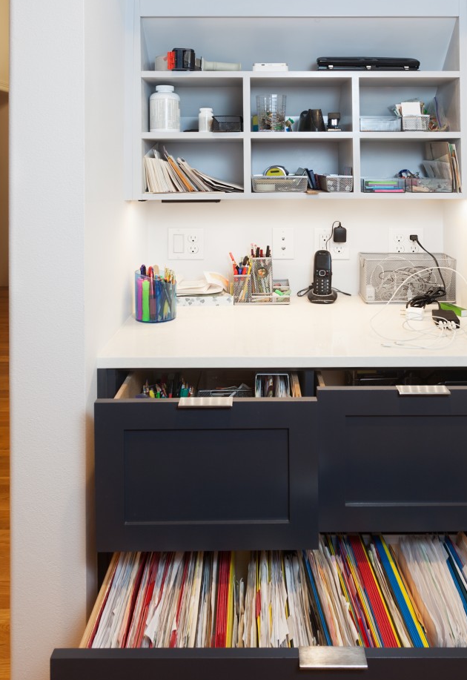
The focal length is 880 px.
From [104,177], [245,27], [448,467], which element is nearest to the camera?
[448,467]

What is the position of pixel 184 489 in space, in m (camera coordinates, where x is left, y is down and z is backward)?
(0.10, 0.30, -1.74)

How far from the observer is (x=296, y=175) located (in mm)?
2595

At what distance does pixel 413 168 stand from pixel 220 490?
1.39m

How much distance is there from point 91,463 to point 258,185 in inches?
40.6

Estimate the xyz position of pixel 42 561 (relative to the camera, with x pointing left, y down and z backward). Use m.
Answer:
(0.41, 0.47, -1.88)

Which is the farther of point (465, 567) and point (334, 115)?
point (334, 115)

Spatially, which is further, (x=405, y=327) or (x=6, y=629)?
(x=6, y=629)

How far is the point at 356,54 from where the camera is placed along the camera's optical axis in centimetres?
259

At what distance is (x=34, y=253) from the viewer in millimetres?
1851

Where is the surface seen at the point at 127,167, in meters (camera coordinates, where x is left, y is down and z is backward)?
(0.28, -0.46, -2.41)

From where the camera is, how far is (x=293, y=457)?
171 centimetres

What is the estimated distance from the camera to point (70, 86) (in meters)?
1.83

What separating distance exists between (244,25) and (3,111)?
837 cm

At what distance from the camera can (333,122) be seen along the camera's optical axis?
8.57 ft

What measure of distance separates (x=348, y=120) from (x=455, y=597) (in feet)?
4.67

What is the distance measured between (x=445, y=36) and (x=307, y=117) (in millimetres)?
442

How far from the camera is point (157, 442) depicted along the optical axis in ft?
5.69

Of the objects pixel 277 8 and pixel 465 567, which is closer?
pixel 465 567

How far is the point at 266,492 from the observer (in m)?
1.73

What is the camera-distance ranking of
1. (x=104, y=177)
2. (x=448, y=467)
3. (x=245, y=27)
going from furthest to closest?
(x=245, y=27) → (x=104, y=177) → (x=448, y=467)

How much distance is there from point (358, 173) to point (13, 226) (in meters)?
1.03

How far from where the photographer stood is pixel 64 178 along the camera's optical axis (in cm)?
184
